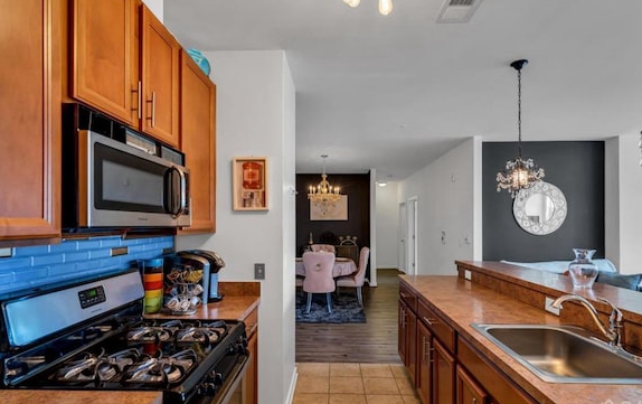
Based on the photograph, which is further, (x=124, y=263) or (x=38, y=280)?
(x=124, y=263)

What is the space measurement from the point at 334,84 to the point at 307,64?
454 millimetres

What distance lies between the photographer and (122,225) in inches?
52.4

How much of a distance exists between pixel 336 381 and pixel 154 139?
2.50 metres

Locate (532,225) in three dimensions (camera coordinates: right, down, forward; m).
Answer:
(2.96, 0.33, 5.31)

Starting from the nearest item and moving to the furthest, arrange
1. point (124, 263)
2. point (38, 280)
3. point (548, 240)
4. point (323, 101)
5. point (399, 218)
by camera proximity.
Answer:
point (38, 280)
point (124, 263)
point (323, 101)
point (548, 240)
point (399, 218)

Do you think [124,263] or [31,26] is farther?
[124,263]

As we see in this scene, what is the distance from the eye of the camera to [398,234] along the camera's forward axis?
10.8 meters

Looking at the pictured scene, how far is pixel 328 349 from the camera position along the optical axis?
3.96 metres

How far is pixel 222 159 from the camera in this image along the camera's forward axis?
2595 mm

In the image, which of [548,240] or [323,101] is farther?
[548,240]

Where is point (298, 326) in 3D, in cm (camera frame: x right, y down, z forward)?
(-29, 156, 479)

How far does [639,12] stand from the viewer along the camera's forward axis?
82.4 inches

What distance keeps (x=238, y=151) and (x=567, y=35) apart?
7.17 ft

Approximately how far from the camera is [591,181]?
535 centimetres

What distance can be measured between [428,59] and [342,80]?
70 cm

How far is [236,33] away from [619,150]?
205 inches

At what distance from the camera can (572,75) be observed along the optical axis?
296cm

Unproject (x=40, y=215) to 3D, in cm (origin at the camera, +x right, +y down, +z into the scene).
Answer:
(-77, 4, 106)

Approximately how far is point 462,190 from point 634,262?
2348mm

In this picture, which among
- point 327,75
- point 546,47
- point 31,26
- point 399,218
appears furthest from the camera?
point 399,218

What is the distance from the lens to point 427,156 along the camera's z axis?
256 inches

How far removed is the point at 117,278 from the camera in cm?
178
